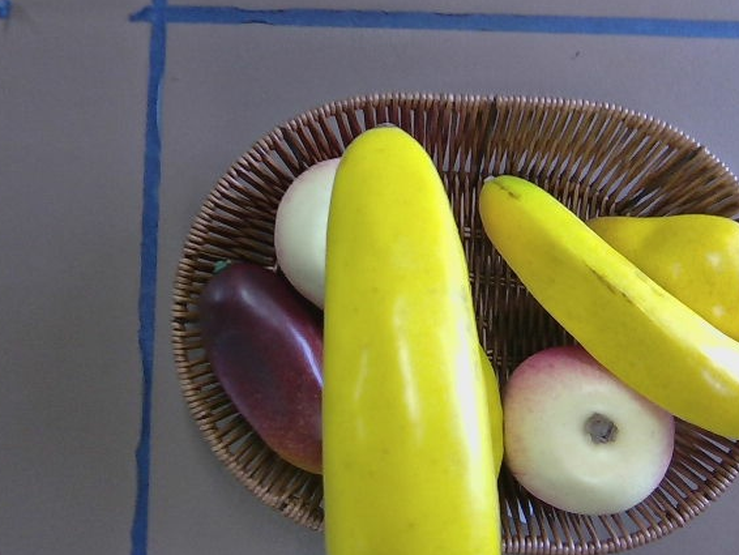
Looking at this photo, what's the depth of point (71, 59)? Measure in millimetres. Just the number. 351
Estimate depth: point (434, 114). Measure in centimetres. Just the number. 30.9
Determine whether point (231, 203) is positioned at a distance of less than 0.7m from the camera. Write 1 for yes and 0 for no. 1
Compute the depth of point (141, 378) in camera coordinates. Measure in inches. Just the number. 14.0
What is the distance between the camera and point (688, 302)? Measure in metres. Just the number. 0.274
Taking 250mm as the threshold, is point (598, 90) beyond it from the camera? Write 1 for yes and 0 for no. 1
